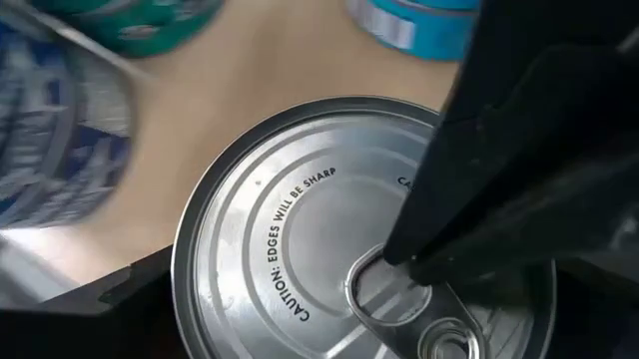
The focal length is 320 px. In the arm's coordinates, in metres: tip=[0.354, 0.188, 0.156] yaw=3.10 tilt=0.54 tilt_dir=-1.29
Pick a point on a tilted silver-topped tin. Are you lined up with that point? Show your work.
Tilted silver-topped tin: pixel (329, 239)
Spot straight below the gripper: (352, 239)
Offset right in the picture: about -0.003 m
Offset up in the picture: about 0.001 m
Picture right, in the arm's axes = (cos(yaw), sin(yaw)) = (cos(3.10), sin(3.10)) = (-0.999, 0.042)
Picture up, in the arm's axes = (-sin(yaw), cos(yaw)) = (-0.042, -0.999)
Move = offset right * picture right + offset up * picture up = -0.003 * (-0.999, 0.042) + 0.001 * (-0.042, -0.999) = (0.003, -0.001) m
Target = tip + move = (0.354, 0.188) + (0.003, -0.001) = (0.357, 0.187) m
Length of the move = sqrt(0.003^2 + (-0.001)^2) = 0.003 m
Lined up (within 0.02 m)? 0.003 < 0.02, so yes
